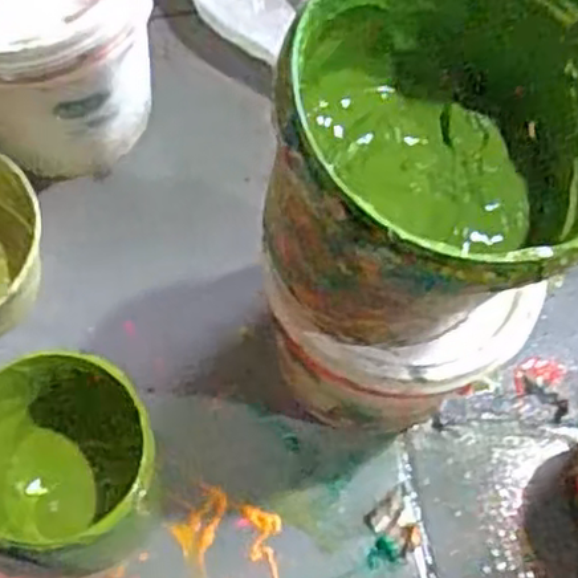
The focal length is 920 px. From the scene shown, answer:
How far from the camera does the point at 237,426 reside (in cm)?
50.3

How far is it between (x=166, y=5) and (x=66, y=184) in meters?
0.14

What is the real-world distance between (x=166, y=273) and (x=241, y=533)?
155 millimetres

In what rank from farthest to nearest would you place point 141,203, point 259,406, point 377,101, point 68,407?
point 141,203 → point 259,406 → point 68,407 → point 377,101

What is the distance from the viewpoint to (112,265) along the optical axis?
53.8 cm

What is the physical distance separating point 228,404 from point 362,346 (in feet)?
0.44

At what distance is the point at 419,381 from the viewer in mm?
393

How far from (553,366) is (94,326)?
26.3 centimetres

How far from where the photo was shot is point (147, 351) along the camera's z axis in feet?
1.70

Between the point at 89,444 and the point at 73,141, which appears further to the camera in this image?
the point at 73,141

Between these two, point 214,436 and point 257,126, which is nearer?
point 214,436

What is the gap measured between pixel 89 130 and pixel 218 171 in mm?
80

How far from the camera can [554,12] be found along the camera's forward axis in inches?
13.30

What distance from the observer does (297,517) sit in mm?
489

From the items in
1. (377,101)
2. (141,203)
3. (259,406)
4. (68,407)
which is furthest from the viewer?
(141,203)

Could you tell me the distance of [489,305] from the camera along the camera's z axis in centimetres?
40.4

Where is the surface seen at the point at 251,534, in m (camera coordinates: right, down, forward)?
(-0.020, 0.132, 0.488)

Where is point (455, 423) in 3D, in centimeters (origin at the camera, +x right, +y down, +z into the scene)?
(9.3, 7.6, 51.3)

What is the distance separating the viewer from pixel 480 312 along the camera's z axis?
15.90 inches

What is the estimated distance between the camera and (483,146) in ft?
1.21

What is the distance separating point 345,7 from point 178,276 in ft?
0.79

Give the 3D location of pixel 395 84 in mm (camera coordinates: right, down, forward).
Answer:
(43, -82, 373)
